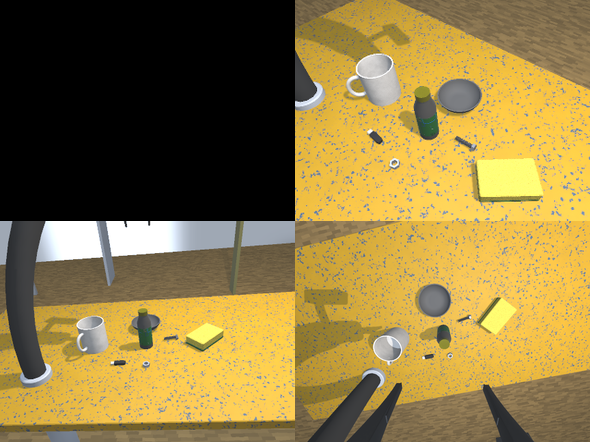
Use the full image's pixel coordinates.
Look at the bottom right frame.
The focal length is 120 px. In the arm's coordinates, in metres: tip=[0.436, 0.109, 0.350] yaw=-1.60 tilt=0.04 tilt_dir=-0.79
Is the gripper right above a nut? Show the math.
Nut: pixel (450, 356)
Going straight down, the gripper lands at: (441, 314)
Offset right in the image ≈ 0.038 m
Offset up in the image ≈ -0.174 m
Image right, in the arm's axes = (cos(yaw), sin(yaw)) = (cos(-1.60), sin(-1.60)) = (-0.029, -1.000)
Image up, in the arm's axes = (-sin(yaw), cos(yaw)) = (1.000, -0.029)
Move = offset right · image right + offset up · image up = 0.038 · (-0.029, -1.000) + (-0.174) · (1.000, -0.029) = (-0.175, -0.033) m
Goal = tip + move = (0.436, 0.109) + (-0.175, -0.033) = (0.261, 0.076) m
Distance to move = √((-0.175)² + (-0.033)²) = 0.178 m
Lined up (within 0.02 m)? 0.178 ≥ 0.02, so no
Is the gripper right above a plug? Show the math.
Plug: pixel (427, 356)
Going straight down, the gripper lands at: (441, 314)
Offset right in the image ≈ -0.051 m
Offset up in the image ≈ -0.171 m
Image right, in the arm's axes = (cos(yaw), sin(yaw)) = (cos(-1.60), sin(-1.60)) = (-0.029, -1.000)
Image up, in the arm's axes = (-sin(yaw), cos(yaw)) = (1.000, -0.029)
Move = offset right · image right + offset up · image up = -0.051 · (-0.029, -1.000) + (-0.171) · (1.000, -0.029) = (-0.170, 0.056) m
Goal = tip + move = (0.436, 0.109) + (-0.170, 0.056) = (0.266, 0.165) m
Distance to move = √((-0.170)² + 0.056²) = 0.179 m
Lined up (within 0.02 m)? 0.179 ≥ 0.02, so no
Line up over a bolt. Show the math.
Bolt: pixel (465, 318)
Going straight down, the gripper lands at: (441, 314)
Offset right in the image ≈ 0.089 m
Offset up in the image ≈ -0.016 m
Image right, in the arm's axes = (cos(yaw), sin(yaw)) = (cos(-1.60), sin(-1.60)) = (-0.029, -1.000)
Image up, in the arm's axes = (-sin(yaw), cos(yaw)) = (1.000, -0.029)
Move = offset right · image right + offset up · image up = 0.089 · (-0.029, -1.000) + (-0.016) · (1.000, -0.029) = (-0.019, -0.089) m
Goal = tip + move = (0.436, 0.109) + (-0.019, -0.089) = (0.417, 0.020) m
Distance to move = √((-0.019)² + (-0.089)²) = 0.091 m
Lined up before the move (within 0.02 m)? 0.091 ≥ 0.02, so no
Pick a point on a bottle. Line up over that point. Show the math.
Bottle: pixel (443, 336)
Going straight down, the gripper lands at: (441, 314)
Offset right in the image ≈ 0.007 m
Offset up in the image ≈ -0.049 m
Image right, in the arm's axes = (cos(yaw), sin(yaw)) = (cos(-1.60), sin(-1.60)) = (-0.029, -1.000)
Image up, in the arm's axes = (-sin(yaw), cos(yaw)) = (1.000, -0.029)
Move = offset right · image right + offset up · image up = 0.007 · (-0.029, -1.000) + (-0.049) · (1.000, -0.029) = (-0.049, -0.006) m
Goal = tip + move = (0.436, 0.109) + (-0.049, -0.006) = (0.387, 0.103) m
Distance to move = √((-0.049)² + (-0.006)²) = 0.049 m
Lined up before the move (within 0.02 m)? 0.049 ≥ 0.02, so no
